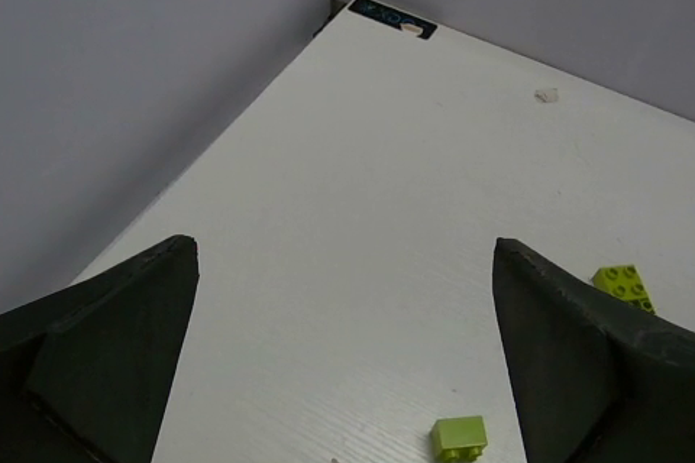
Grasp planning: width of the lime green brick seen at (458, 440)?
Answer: 0.036 metres
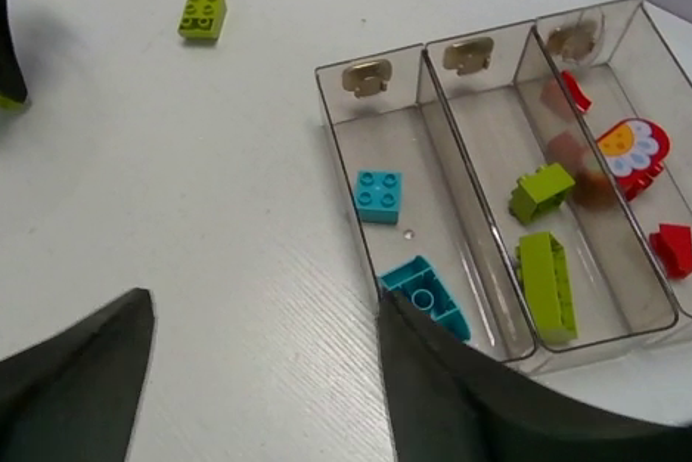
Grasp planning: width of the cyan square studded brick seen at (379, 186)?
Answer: 0.032 metres
